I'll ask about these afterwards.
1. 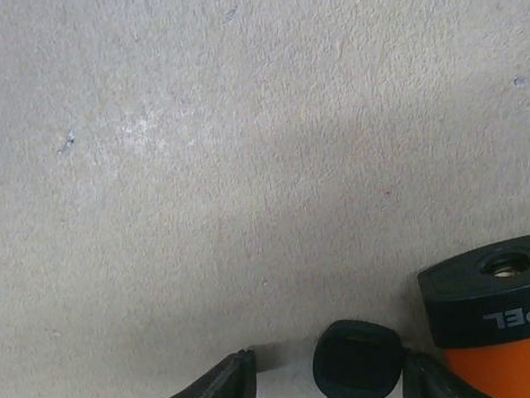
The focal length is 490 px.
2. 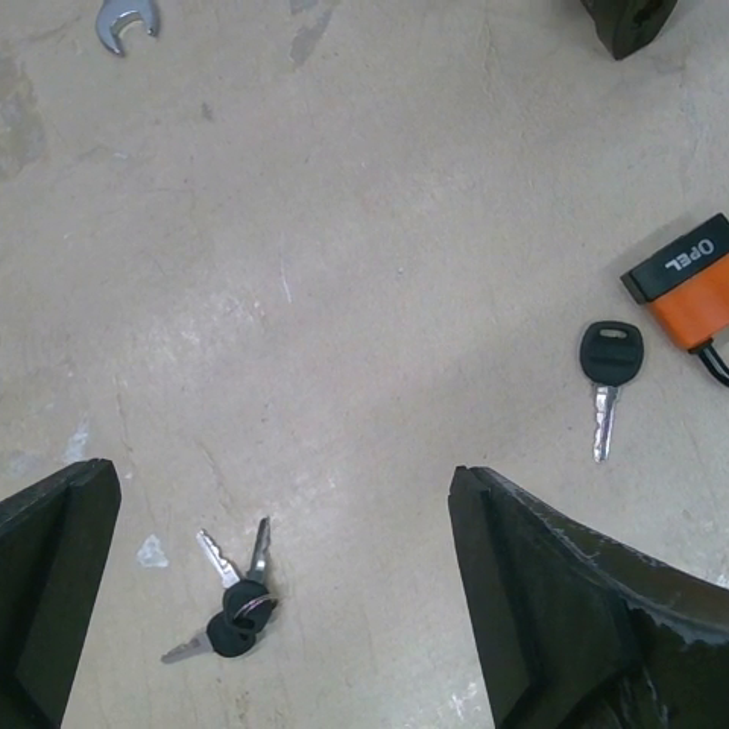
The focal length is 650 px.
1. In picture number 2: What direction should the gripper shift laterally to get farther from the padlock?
Left.
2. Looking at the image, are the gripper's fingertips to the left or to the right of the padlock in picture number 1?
Left.
